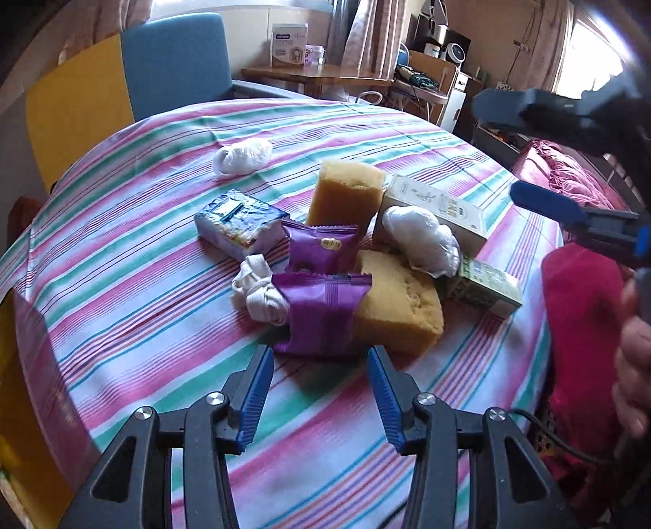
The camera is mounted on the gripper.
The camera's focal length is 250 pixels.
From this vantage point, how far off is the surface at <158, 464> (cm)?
~5.0 centimetres
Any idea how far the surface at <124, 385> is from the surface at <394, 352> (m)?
~0.195 metres
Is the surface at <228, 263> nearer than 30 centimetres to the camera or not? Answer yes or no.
yes
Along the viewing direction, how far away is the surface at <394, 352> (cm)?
~16.2 centimetres
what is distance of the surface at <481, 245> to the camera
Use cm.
~17.9 centimetres
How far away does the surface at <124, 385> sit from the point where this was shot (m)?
~0.125 metres
